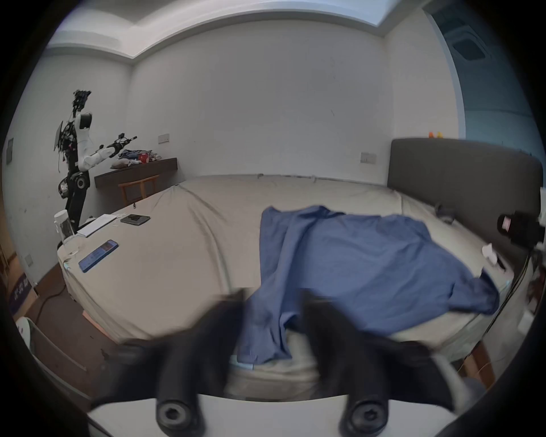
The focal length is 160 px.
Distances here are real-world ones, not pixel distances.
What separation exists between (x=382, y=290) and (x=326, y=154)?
1390mm

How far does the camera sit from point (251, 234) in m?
0.465

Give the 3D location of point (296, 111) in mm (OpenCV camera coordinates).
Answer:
(207, -981, 1253)

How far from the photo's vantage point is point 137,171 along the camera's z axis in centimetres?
101.6

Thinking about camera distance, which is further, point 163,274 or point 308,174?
point 308,174

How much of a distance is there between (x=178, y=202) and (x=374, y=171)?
1676mm

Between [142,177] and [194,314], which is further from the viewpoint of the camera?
[142,177]

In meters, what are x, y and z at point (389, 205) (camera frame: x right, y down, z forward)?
(0.649, -0.077, 0.755)

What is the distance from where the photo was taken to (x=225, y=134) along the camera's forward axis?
138.7 cm

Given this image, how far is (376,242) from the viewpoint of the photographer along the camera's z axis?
39.9 cm

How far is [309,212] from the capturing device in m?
0.536

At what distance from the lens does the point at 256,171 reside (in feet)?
4.951

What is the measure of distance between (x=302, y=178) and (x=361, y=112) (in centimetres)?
89.3

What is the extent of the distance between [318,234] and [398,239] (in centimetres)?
26.0

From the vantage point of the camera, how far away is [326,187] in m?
1.079

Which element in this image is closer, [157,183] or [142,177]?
[142,177]

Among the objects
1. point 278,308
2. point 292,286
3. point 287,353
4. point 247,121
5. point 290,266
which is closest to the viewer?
point 287,353

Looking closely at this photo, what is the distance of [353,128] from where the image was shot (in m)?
1.246

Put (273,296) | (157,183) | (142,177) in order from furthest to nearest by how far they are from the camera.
1. (157,183)
2. (142,177)
3. (273,296)

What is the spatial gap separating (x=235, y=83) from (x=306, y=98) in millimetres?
694

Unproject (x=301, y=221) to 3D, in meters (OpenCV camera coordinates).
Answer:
(0.087, 0.006, 0.490)

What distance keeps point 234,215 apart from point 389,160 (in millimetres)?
1606

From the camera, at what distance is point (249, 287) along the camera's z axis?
28.0cm
